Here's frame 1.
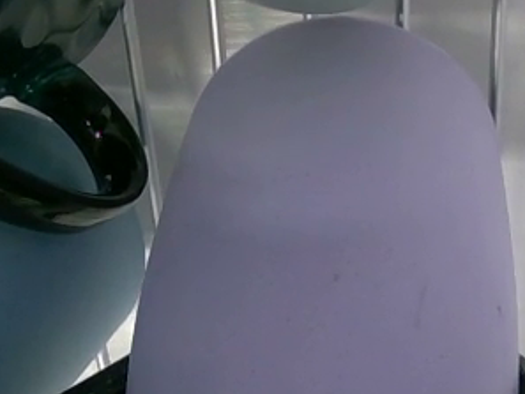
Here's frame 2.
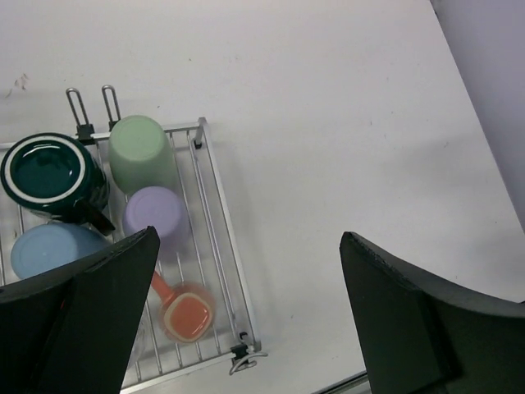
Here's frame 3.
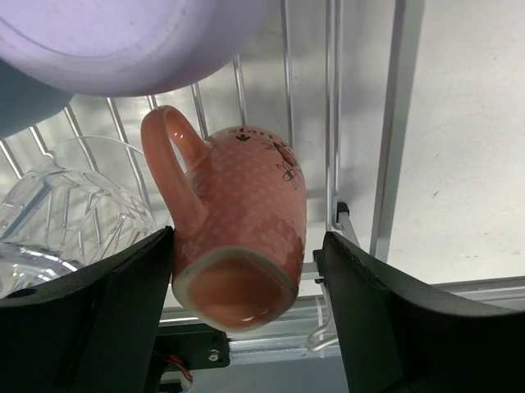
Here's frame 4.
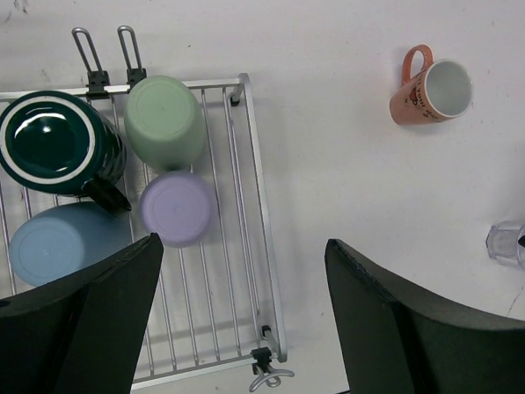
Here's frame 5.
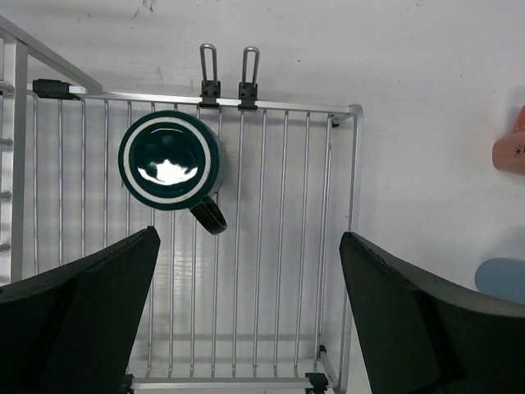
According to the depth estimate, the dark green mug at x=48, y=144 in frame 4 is 26.5 centimeters from the camera.
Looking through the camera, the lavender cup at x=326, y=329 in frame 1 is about 9.3 centimeters away.
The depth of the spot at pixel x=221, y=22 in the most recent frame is 37.9 centimeters.
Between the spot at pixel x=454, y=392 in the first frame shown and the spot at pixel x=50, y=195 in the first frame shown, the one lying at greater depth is the spot at pixel x=50, y=195 in the first frame shown.
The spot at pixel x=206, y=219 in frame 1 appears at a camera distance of 11.0 centimeters.
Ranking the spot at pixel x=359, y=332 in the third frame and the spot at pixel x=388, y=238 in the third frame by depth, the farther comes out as the spot at pixel x=388, y=238 in the third frame.
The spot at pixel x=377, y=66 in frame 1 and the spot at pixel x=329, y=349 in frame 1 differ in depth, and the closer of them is the spot at pixel x=329, y=349 in frame 1.
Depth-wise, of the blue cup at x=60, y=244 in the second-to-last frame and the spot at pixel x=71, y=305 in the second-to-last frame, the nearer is the spot at pixel x=71, y=305 in the second-to-last frame.
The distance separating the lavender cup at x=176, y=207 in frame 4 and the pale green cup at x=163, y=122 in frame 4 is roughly 6.7 centimeters.
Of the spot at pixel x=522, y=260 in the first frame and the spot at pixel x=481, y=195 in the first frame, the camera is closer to the spot at pixel x=481, y=195 in the first frame.
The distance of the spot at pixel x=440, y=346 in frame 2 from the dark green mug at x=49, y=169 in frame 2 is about 35.3 centimeters.
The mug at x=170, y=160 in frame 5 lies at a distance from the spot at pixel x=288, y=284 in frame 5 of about 23.2 centimeters.
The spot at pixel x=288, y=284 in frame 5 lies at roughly 40.8 centimeters from the camera.
